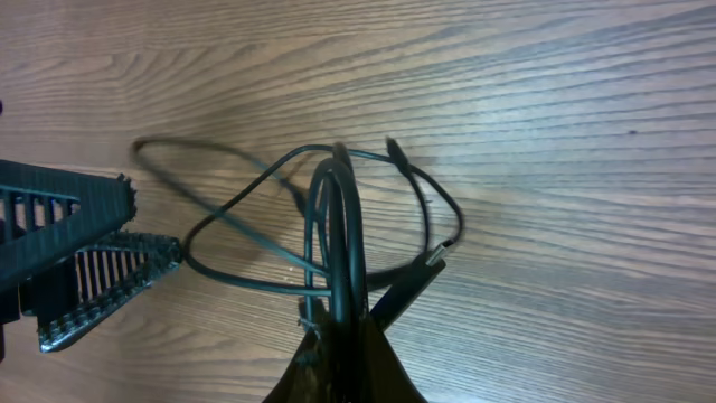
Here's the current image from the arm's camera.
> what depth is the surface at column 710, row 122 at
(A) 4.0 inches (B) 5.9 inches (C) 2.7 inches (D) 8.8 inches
(D)
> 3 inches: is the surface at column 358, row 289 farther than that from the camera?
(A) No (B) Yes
(B)
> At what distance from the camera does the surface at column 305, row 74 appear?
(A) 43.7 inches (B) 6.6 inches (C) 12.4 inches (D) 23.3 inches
(C)
